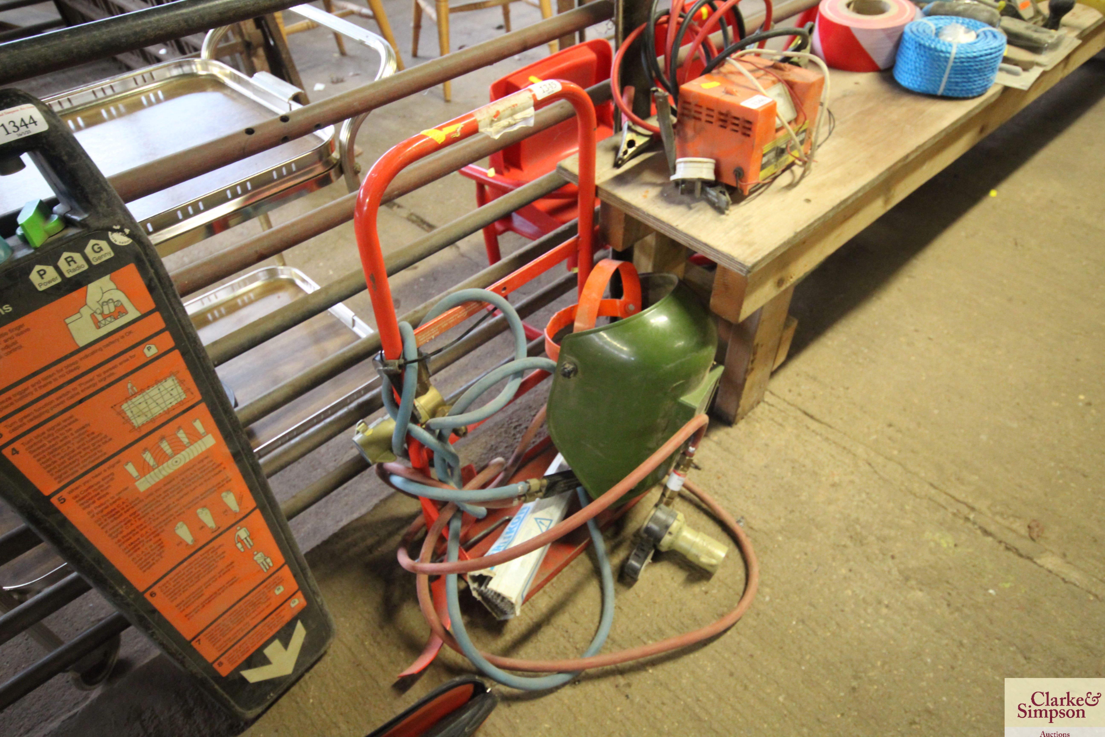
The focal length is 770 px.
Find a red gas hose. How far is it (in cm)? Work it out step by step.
Location: (622, 653)
Endpoints: (427, 620), (758, 587)
Apparent span = √((758 − 427)² + (620 − 587)²) = 333 px
Physical span ≈ 51.8 cm
Distance from the camera = focal length × physical span / apparent span = 770 × 51.8 / 333 = 119.8 cm
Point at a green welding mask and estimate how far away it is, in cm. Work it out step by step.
Location: (626, 375)
Endpoints: (591, 496), (660, 273)
Apparent span = √((660 − 591)² + (496 − 273)²) = 233 px
Physical span ≈ 35.2 cm
Distance from the camera = focal length × physical span / apparent span = 770 × 35.2 / 233 = 116.3 cm
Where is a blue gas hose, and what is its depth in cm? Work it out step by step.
Location: (457, 411)
Endpoints: (433, 497), (486, 292)
Apparent span = √((486 − 433)² + (497 − 292)²) = 212 px
Physical span ≈ 30.2 cm
Distance from the camera = focal length × physical span / apparent span = 770 × 30.2 / 212 = 109.7 cm
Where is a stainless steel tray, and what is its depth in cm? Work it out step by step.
Location: (280, 348)
Endpoints: (235, 280), (317, 414)
Apparent span = √((317 − 235)² + (414 − 280)²) = 157 px
Physical span ≈ 36.4 cm
Distance from the camera = focal length × physical span / apparent span = 770 × 36.4 / 157 = 178.5 cm
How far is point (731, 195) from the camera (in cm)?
120.1
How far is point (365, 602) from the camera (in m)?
1.299
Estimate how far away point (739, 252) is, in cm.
110.0
